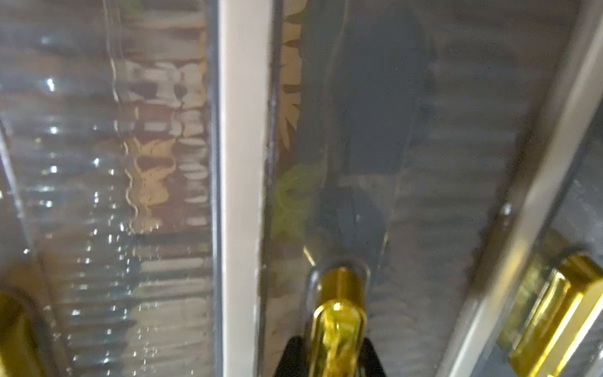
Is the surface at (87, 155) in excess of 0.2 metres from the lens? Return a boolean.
False
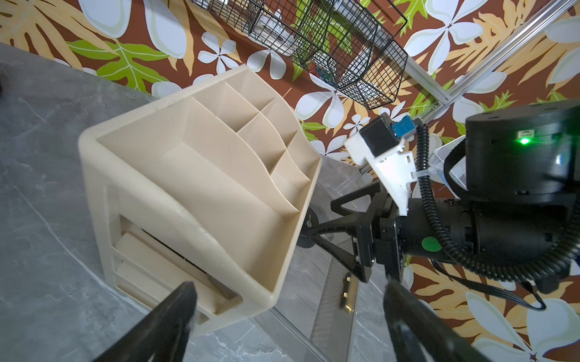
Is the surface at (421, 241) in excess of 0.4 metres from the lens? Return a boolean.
False
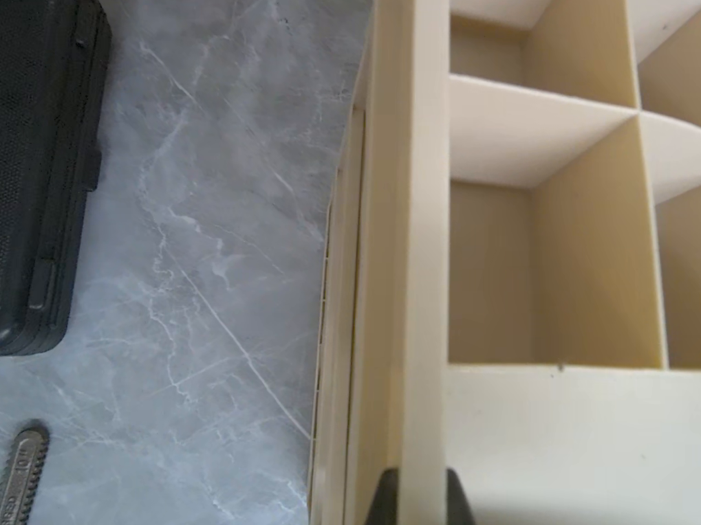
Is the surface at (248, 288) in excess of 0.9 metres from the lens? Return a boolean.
False
